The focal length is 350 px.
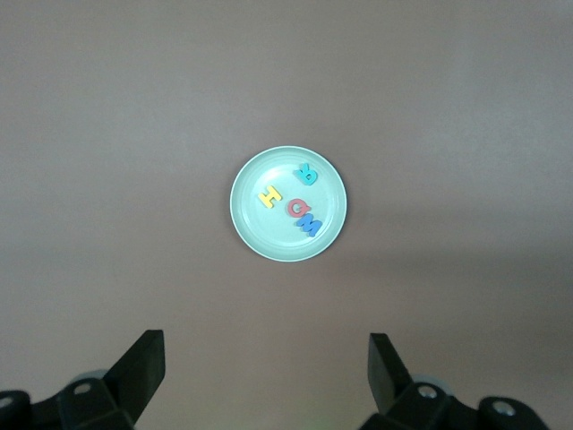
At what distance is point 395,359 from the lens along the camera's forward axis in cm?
12.5

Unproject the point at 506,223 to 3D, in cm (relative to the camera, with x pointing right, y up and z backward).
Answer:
(38.6, -0.8, -61.3)

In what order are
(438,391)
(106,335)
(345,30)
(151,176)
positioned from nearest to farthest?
(438,391) < (345,30) < (151,176) < (106,335)

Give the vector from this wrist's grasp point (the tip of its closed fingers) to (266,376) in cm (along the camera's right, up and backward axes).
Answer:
(-3.4, -24.4, -50.6)

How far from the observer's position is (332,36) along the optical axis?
0.575m

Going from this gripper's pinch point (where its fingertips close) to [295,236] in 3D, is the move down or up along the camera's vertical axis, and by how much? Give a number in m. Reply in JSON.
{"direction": "up", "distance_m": 0.030}

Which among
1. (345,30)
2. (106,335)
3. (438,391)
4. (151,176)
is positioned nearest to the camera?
(438,391)

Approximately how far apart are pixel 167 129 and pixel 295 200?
256 mm

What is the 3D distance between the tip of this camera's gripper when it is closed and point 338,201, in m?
0.454

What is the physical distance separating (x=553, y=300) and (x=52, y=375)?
38.19 inches

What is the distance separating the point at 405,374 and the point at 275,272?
0.528m

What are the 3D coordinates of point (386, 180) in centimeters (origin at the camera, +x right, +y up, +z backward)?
(17.0, 6.7, -60.8)

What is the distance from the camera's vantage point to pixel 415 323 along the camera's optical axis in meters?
0.646

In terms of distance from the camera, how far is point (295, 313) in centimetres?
64.9

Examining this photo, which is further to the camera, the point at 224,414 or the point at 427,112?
the point at 224,414

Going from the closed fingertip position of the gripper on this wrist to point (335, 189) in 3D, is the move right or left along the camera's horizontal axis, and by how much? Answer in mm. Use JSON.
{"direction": "right", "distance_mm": 89}

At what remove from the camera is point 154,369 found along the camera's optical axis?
14.0cm

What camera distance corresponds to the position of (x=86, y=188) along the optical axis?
62.4 cm

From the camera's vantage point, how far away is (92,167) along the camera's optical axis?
61.8cm

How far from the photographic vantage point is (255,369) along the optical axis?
66.8 centimetres

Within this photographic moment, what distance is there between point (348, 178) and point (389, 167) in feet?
0.238

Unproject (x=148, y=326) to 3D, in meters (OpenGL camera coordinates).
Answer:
(-0.270, -0.206, -0.661)

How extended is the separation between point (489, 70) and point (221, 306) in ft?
2.051

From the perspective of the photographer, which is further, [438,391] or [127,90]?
[127,90]

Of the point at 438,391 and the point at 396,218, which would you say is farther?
the point at 396,218

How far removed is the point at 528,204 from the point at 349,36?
1.403ft

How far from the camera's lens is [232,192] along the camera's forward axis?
59.1 cm
